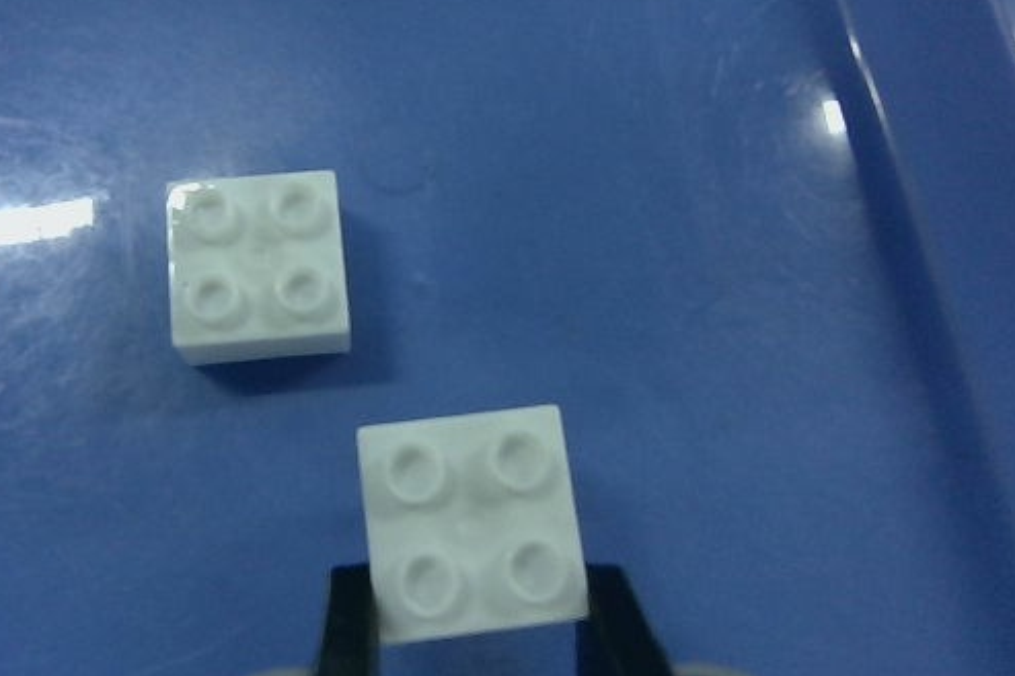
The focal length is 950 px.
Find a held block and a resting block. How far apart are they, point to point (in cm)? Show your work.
Held block: pixel (475, 522), depth: about 14.3 cm
Resting block: pixel (257, 261), depth: about 17.2 cm
Difference across the image: about 5.5 cm
Depth difference = 17.2 - 14.3 = 2.9 cm
Total distance = sqrt(difference across the image^2 + depth difference^2) = sqrt(5.5^2 + 2.9^2) = 6.2 cm
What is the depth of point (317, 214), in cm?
17.5
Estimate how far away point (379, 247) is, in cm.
19.5
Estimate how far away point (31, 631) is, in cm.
17.2
